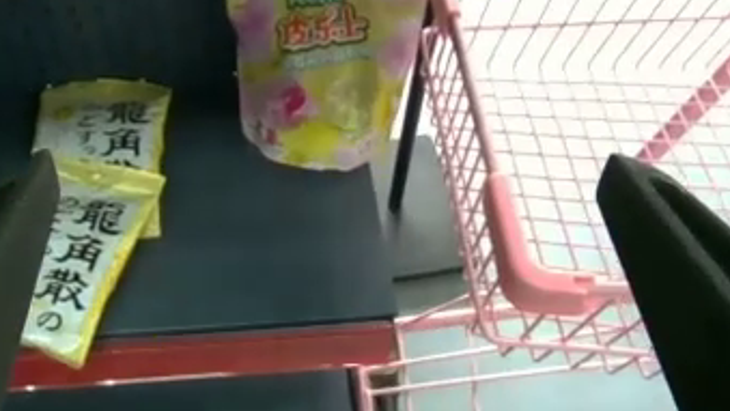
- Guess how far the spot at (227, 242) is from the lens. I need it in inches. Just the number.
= 25.1
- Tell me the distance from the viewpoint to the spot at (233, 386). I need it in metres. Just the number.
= 0.957
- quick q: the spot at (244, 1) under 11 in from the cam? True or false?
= false
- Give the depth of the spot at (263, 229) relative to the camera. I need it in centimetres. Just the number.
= 64.9
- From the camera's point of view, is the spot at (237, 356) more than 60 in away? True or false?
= false
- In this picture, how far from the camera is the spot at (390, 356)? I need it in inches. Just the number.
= 24.9
